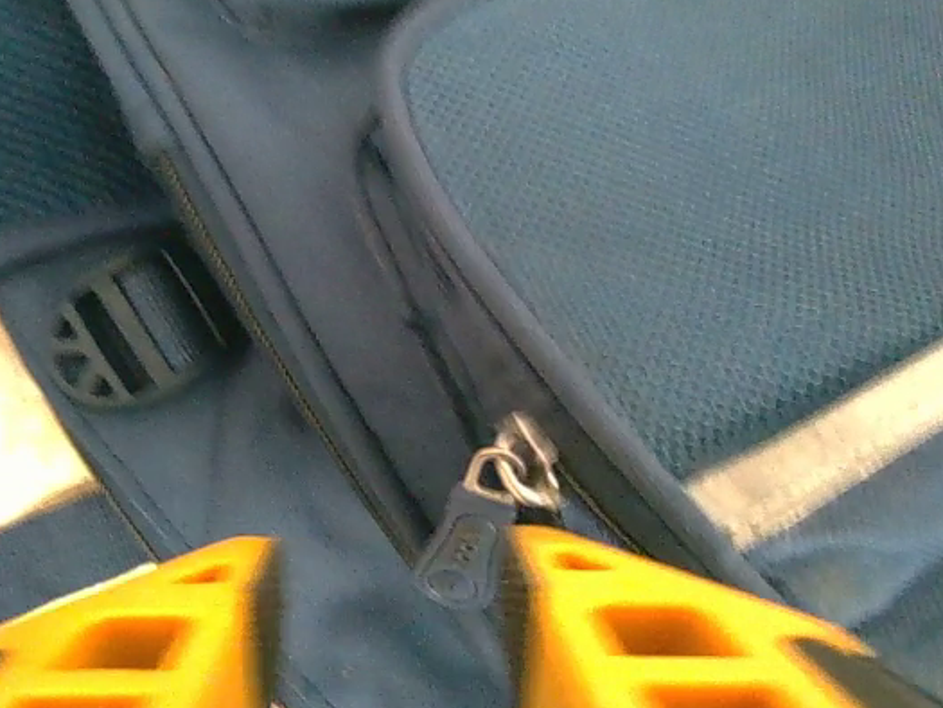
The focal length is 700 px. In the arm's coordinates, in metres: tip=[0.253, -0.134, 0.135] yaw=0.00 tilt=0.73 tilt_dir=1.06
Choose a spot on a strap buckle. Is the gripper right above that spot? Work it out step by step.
Strap buckle: pixel (126, 338)
Where the gripper would land: (226, 492)
Offset right in the picture ≈ -0.029 m
Offset up in the picture ≈ 0.039 m
Picture right, in the arm's axes = (cos(yaw), sin(yaw)) = (cos(0.00), sin(0.00)) = (1.000, 0.000)
Picture up, in the arm's axes = (-sin(yaw), cos(yaw)) = (0.000, 1.000)
Move = offset right × picture right + offset up × picture up = -0.029 × (1.000, 0.000) + 0.039 × (0.000, 1.000) = (-0.029, 0.039) m
New position = tip + move = (0.253, -0.134) + (-0.029, 0.039) = (0.224, -0.095) m
Length of the move = √((-0.029)² + 0.039²) = 0.049 m
Lined up (within 0.02 m)? 0.049 ≥ 0.02, so no
